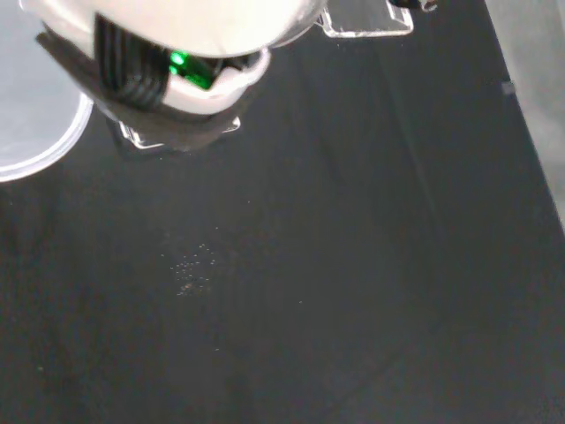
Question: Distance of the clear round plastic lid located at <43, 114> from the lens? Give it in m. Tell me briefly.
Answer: Close to 0.19 m.

